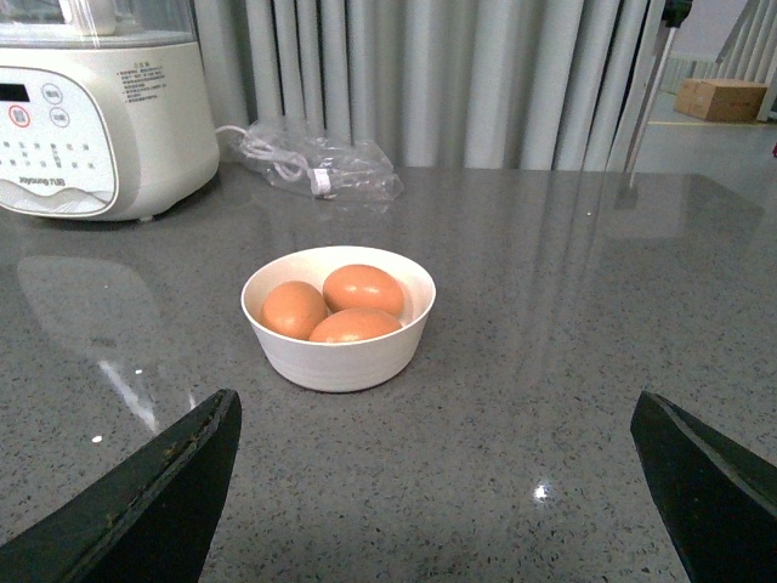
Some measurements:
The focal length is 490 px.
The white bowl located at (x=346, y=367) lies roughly 16.3 cm from the fingertips.
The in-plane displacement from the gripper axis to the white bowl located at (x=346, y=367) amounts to 3.1 cm left and 9.3 cm down.
